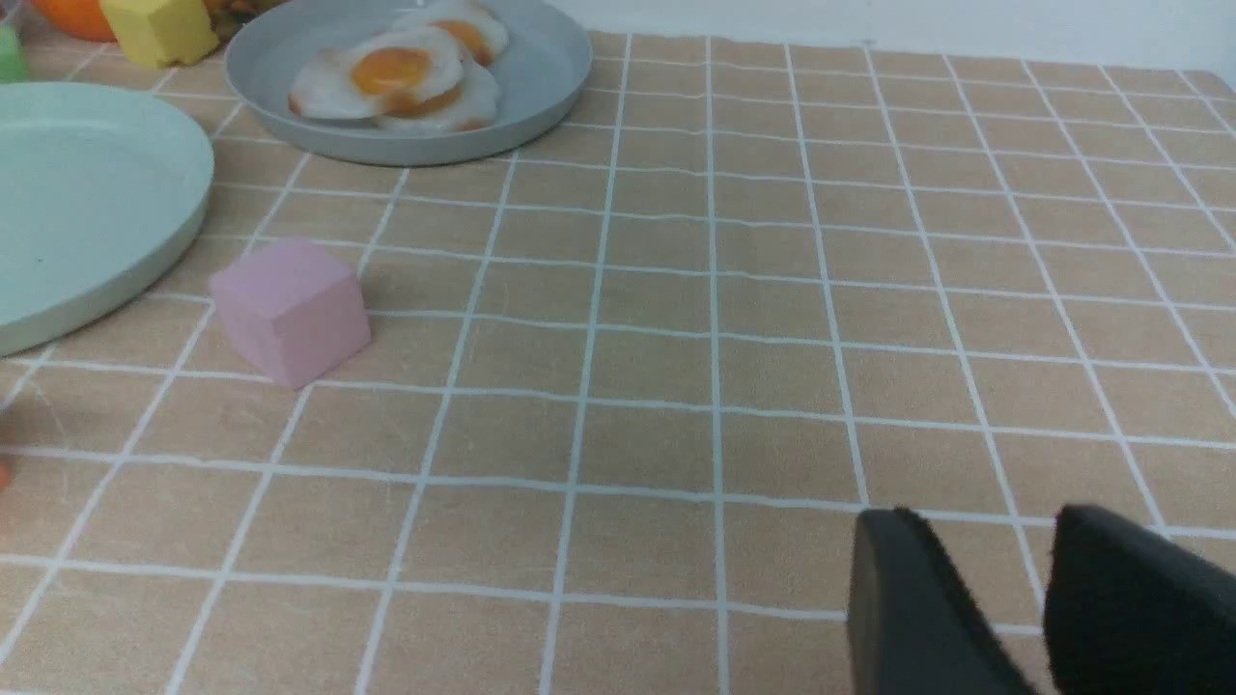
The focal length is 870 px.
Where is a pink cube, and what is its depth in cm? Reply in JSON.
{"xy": [290, 302], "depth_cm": 28.9}
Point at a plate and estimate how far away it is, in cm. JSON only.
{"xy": [104, 152], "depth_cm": 40.2}
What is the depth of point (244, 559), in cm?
25.7
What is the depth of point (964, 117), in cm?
48.3
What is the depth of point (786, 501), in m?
0.28
